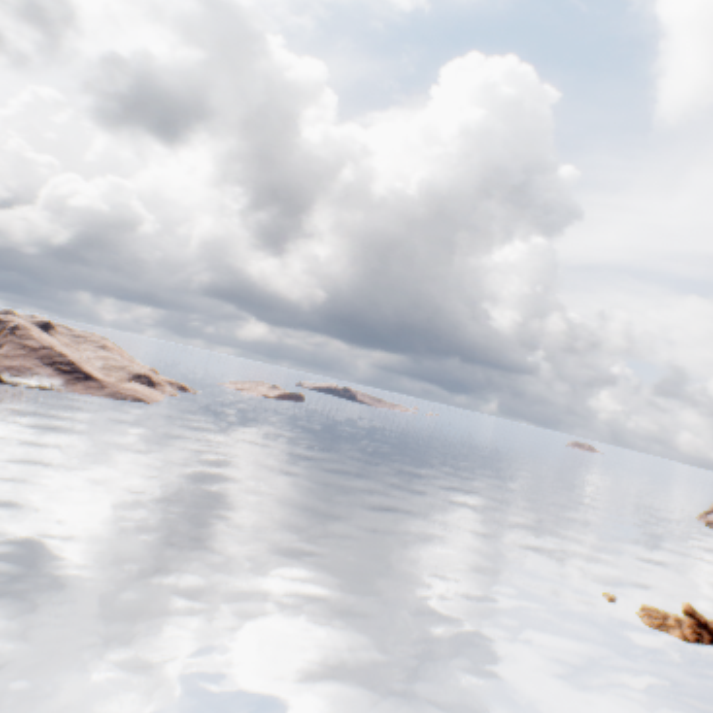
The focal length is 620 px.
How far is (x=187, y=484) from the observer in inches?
2922

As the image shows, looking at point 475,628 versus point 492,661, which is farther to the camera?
point 475,628

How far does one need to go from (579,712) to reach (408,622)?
42.2 feet

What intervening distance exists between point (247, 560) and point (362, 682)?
1827 centimetres

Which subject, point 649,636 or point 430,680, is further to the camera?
point 649,636

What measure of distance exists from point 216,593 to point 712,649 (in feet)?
136

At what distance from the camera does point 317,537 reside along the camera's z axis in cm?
6448

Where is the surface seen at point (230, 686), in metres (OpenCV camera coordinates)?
(-5.74, 15.93, 35.43)

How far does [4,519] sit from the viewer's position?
173 feet

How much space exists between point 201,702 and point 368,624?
1514 cm

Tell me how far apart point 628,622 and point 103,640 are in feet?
141

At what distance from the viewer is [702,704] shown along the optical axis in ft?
143

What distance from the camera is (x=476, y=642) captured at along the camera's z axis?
153 ft

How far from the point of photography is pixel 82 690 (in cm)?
3309

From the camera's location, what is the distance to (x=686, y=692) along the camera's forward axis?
44898mm

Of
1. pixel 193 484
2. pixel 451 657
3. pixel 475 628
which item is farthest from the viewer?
pixel 193 484

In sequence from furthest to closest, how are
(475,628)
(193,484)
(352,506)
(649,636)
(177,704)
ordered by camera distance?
(352,506) > (193,484) > (649,636) > (475,628) > (177,704)

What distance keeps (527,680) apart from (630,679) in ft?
29.8

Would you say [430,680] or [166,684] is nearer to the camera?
[166,684]

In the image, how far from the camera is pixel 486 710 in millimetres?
37715

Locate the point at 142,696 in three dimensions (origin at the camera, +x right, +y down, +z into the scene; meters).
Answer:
(-9.30, 15.13, 33.41)

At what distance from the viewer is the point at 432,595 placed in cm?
5440

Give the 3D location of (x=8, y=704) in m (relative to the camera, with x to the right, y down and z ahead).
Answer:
(-14.01, 14.01, 31.21)
